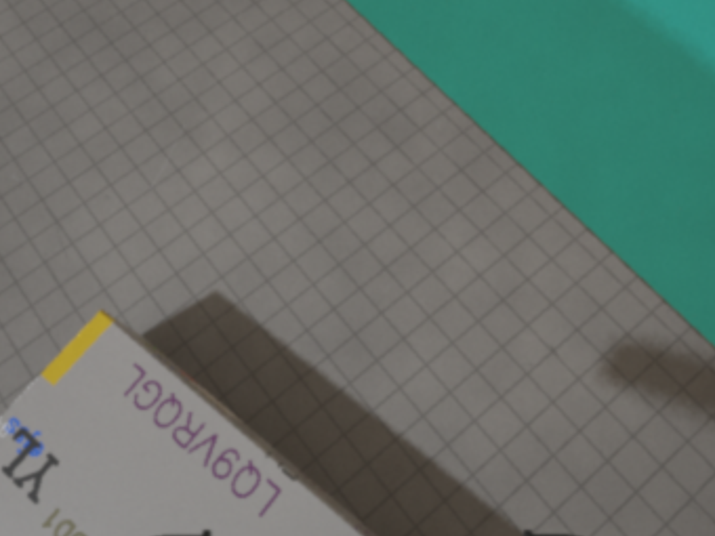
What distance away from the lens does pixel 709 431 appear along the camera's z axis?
7.52 inches

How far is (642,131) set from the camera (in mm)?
998

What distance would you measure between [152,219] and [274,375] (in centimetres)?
7.2

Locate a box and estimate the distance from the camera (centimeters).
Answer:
(175, 471), 16.5 centimeters

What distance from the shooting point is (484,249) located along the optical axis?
21.4cm

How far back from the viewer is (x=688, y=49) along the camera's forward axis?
3.431 ft

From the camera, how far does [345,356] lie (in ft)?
0.671

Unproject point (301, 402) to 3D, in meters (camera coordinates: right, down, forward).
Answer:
(-0.017, 0.042, 0.200)

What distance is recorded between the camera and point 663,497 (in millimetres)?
186

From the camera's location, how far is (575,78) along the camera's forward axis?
103.8 cm

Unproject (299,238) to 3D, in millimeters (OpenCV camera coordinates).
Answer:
(-20, -10, 219)

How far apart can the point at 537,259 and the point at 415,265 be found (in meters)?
0.041

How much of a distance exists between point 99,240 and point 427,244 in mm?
114

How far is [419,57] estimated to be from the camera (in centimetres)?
106.9
